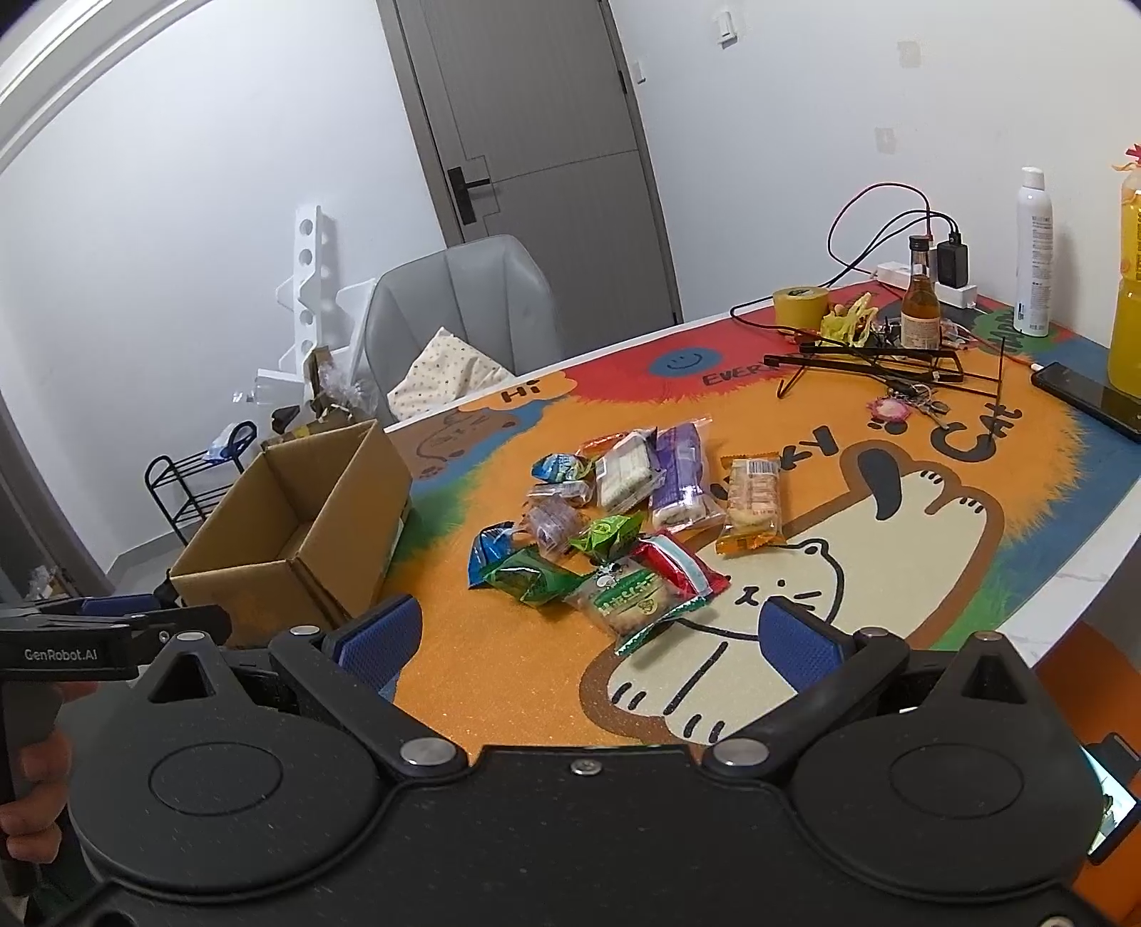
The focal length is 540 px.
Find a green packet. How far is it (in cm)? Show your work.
Pixel: (528, 577)
Opposite edges: (516, 598), (543, 558)
Size in pixels = sqrt((543 - 516)**2 + (598 - 558)**2) = 48 px
Actual size ~ 3.5 cm
Distance from the camera = focal length * actual size / size in pixels = 540 * 3.5 / 48 = 39.4 cm
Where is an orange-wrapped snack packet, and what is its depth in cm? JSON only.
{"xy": [754, 523], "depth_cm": 36.5}
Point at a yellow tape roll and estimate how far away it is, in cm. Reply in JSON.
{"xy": [802, 307], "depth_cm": 65.1}
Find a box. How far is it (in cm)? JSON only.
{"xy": [346, 490], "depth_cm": 40.4}
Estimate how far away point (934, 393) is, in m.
0.477
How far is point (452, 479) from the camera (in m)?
0.569
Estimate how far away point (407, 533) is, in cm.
50.1
